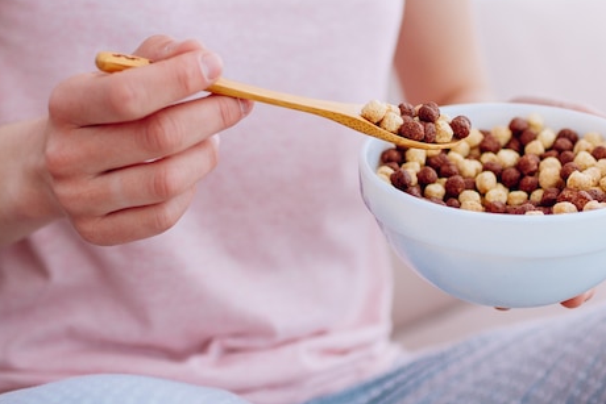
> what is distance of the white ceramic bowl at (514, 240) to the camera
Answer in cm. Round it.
58cm
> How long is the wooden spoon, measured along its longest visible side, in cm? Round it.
17cm
